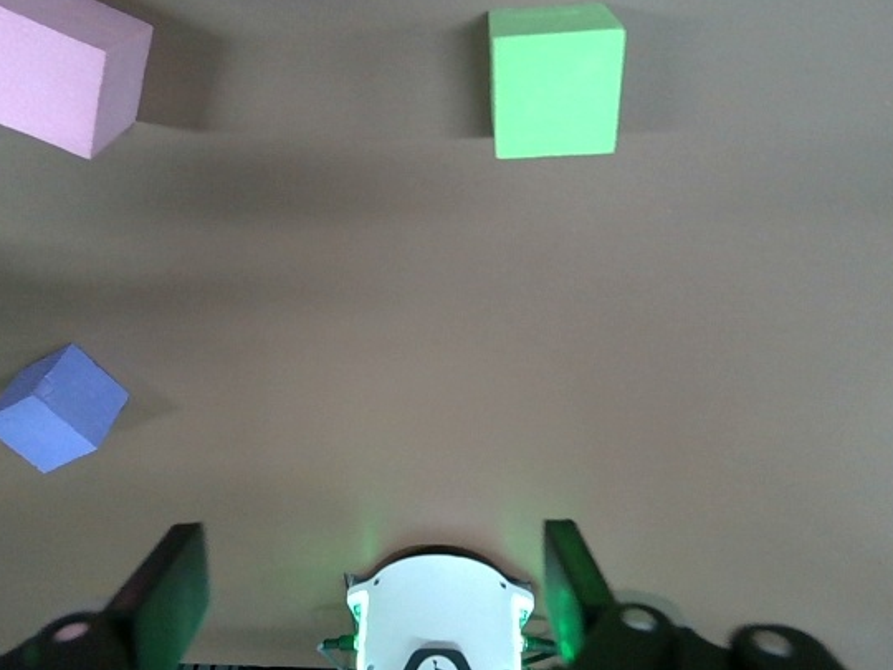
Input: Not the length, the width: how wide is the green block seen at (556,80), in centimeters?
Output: Roughly 6 centimeters
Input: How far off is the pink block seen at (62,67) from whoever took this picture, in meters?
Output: Roughly 0.31 meters
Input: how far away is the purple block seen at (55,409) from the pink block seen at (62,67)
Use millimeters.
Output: Roughly 252 millimeters
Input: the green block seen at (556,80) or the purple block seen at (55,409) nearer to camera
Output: The green block
